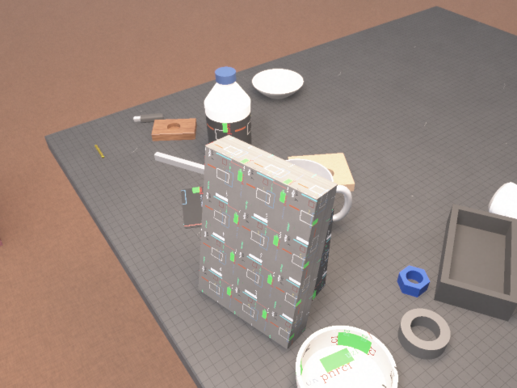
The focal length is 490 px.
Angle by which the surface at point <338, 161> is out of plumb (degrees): 90°
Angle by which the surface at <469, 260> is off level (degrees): 0°
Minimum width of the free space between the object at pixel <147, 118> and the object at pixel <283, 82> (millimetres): 182 mm
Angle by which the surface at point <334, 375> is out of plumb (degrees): 90°
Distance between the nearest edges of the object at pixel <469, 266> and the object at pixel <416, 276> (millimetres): 10 mm
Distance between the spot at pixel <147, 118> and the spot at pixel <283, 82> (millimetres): 283 mm
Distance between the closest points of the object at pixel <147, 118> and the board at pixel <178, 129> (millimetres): 12 mm
